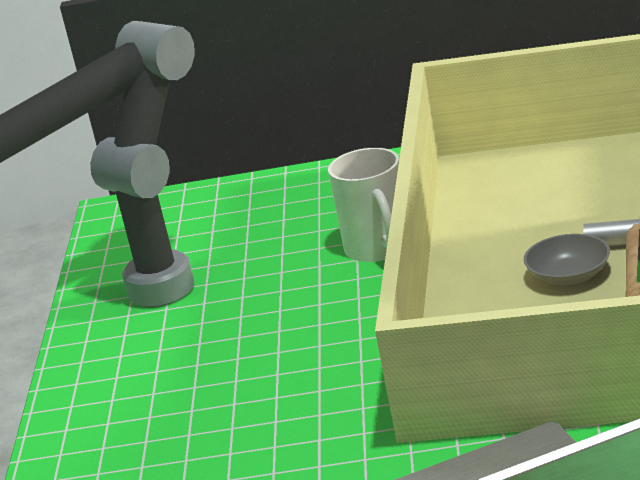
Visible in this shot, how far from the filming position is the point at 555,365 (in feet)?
5.083

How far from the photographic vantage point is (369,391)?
5.546 feet

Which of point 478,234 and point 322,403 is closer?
point 322,403

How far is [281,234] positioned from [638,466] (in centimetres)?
82.2

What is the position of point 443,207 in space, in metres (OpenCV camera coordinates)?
(0.140, -0.037, 1.994)

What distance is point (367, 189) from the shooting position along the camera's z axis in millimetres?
1876

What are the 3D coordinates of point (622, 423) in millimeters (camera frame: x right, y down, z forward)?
(269, 163, 1569)

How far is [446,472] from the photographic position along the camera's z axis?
1.532 meters

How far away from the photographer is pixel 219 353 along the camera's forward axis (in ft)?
5.921

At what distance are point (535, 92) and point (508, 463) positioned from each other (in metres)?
0.653

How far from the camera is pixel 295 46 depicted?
2341 millimetres

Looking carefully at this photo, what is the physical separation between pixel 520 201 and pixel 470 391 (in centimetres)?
44.8

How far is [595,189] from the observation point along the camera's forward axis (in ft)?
6.446

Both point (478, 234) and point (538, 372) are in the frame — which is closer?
point (538, 372)

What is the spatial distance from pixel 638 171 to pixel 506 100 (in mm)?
185

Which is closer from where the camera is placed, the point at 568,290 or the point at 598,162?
the point at 568,290

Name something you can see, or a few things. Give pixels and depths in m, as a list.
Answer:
- mug (364, 200): 1.883 m

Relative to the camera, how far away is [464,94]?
2071 mm
